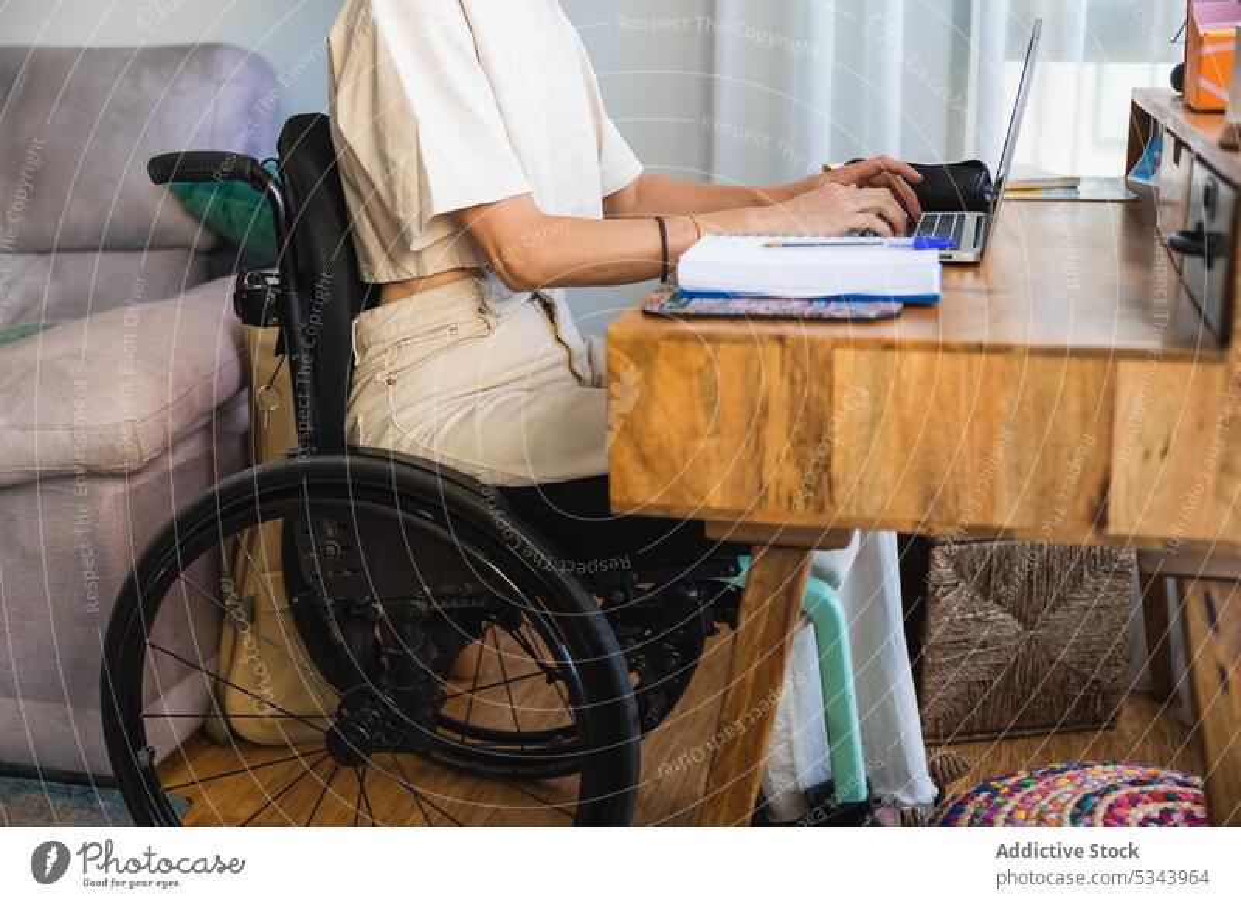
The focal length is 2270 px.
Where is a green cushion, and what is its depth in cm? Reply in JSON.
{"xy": [233, 214], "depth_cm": 350.8}
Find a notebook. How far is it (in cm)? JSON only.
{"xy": [812, 270], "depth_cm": 214.5}
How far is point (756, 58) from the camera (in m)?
3.69
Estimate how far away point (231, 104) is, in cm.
361.7
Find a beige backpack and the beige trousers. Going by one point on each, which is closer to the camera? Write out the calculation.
Beige backpack: pixel (266, 596), depth ≈ 299.3 cm
Beige trousers: pixel (554, 430), depth ≈ 247.9 cm
Depths: 247.9 < 299.3
Closer: beige trousers
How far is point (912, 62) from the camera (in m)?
3.62
